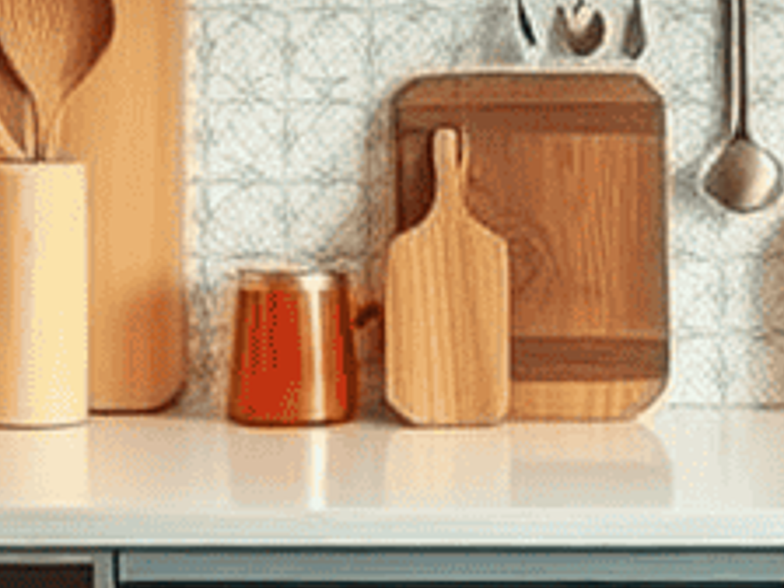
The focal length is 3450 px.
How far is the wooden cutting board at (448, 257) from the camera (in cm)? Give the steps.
Edges: (448, 127), (448, 426)
Actual span ≈ 29.7 cm
Apparent span = 426 − 127 = 299 px
Depth = focal length × actual span ÷ apparent span = 3450 × 29.7 ÷ 299 = 342.7 cm
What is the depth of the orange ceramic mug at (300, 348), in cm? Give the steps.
Edges: (290, 269), (290, 427)
Actual span ≈ 15.7 cm
Apparent span = 427 − 269 = 158 px
Depth = focal length × actual span ÷ apparent span = 3450 × 15.7 ÷ 158 = 342.8 cm
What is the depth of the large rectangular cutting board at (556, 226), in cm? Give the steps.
Edges: (526, 71), (526, 420)
Actual span ≈ 35.8 cm
Apparent span = 420 − 71 = 349 px
Depth = focal length × actual span ÷ apparent span = 3450 × 35.8 ÷ 349 = 353.9 cm
